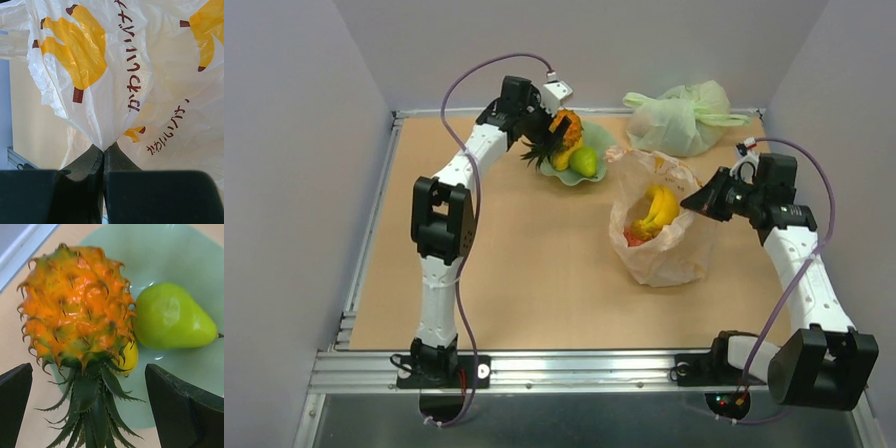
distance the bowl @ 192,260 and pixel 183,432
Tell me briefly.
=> Approximately 211 millimeters.
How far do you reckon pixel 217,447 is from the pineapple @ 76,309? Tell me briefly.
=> About 115 millimeters, straight-line.
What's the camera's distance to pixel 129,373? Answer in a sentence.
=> The depth is 260 millimeters.
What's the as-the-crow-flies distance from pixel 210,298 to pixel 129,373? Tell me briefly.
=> Looks like 127 millimeters.
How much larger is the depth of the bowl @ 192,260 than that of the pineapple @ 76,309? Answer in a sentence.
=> I'd say 97 millimeters.
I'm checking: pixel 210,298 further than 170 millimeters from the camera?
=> yes
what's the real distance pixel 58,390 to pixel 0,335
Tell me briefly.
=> Somewhere around 117 millimeters.
